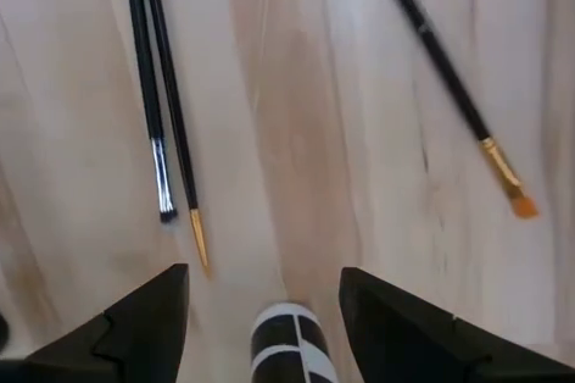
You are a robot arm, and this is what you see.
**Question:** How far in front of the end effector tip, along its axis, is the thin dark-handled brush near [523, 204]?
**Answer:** 0.061 metres.

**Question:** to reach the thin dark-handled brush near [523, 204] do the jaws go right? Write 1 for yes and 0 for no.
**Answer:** 1

